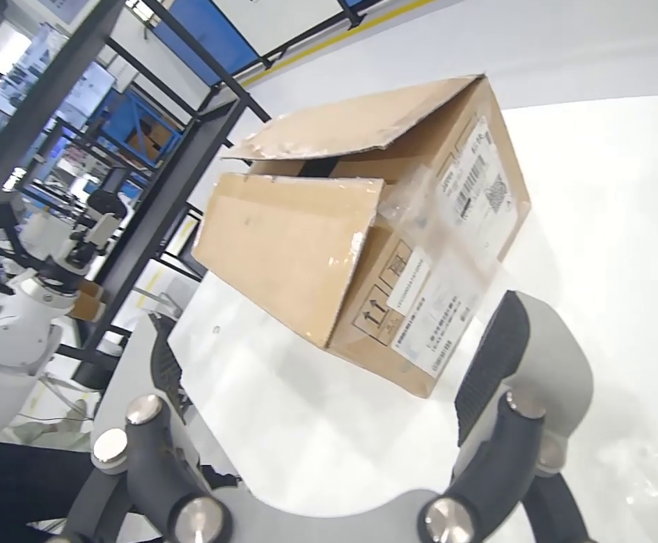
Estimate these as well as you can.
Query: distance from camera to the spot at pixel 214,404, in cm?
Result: Somewhere near 55.9 centimeters.
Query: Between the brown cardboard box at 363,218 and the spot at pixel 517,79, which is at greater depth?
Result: The spot at pixel 517,79 is more distant.
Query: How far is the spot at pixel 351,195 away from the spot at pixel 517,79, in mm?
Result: Estimated: 1478 millimeters.
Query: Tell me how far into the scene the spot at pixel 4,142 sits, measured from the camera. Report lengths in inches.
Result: It's 25.4 inches away.
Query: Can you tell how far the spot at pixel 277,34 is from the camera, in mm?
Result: About 2996 millimeters.
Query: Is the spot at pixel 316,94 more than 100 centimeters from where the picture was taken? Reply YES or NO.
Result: YES.
